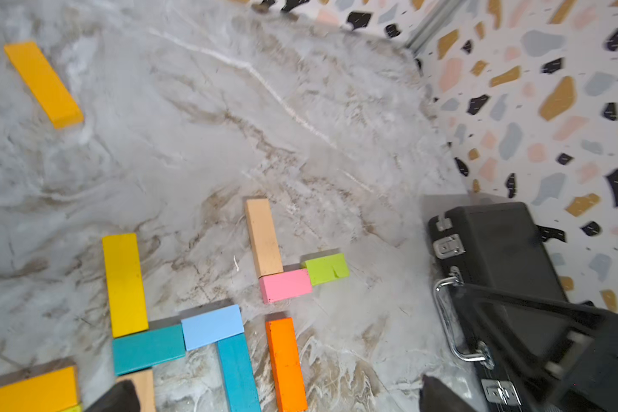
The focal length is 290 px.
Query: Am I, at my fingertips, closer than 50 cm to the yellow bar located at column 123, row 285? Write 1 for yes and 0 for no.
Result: 1
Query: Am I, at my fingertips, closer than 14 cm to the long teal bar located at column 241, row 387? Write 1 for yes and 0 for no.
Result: 0
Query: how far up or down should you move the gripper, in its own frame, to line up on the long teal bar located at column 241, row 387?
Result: 16.9 cm down
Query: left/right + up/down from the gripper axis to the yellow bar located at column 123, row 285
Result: 14.6 cm left and 7.7 cm down
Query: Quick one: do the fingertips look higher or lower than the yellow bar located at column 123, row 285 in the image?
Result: lower
